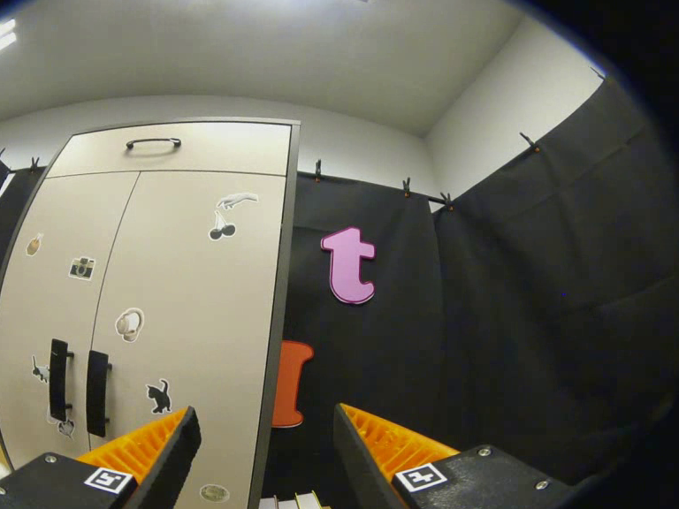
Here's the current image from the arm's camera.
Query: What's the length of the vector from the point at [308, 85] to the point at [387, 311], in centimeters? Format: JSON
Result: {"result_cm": 208.1}
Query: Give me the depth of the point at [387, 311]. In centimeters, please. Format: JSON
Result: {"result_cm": 95.0}
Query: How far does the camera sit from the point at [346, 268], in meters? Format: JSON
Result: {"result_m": 0.965}
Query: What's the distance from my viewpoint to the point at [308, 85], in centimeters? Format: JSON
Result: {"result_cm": 194.6}
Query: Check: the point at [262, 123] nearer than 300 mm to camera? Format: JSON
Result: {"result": false}
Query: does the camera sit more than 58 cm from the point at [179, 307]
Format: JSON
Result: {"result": false}
